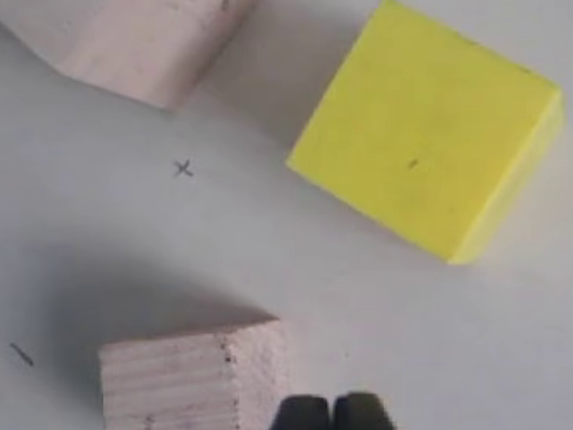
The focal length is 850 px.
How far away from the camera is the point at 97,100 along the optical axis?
1.174ft

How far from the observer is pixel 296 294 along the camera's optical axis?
0.323 m

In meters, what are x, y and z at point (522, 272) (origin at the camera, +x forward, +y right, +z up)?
(0.294, 0.083, -0.020)

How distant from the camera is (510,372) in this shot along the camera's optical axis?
0.965 feet

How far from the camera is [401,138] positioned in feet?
0.823

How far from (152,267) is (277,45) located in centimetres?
10.2

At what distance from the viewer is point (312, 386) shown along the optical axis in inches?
12.57

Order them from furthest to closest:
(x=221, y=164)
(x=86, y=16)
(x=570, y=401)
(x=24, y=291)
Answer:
(x=24, y=291) > (x=221, y=164) > (x=570, y=401) > (x=86, y=16)

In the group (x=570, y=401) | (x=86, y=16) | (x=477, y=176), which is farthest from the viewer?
(x=570, y=401)

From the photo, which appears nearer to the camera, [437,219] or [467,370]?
[437,219]

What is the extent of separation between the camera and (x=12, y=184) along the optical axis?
37.0cm

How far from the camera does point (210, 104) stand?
340 mm

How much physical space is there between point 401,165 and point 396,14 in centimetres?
4.6

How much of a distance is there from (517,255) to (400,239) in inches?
1.67

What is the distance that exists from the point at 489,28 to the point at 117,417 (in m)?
0.188

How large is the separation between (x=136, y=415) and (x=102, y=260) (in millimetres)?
85

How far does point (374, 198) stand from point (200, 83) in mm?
117

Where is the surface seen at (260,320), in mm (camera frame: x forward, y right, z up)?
(328, -10, -41)

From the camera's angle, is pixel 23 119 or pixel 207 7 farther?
pixel 23 119

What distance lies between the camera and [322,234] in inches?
12.63

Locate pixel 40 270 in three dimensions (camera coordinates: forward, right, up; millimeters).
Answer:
(363, -103, -24)

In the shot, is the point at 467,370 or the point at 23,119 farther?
the point at 23,119

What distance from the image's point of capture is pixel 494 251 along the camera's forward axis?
0.298m
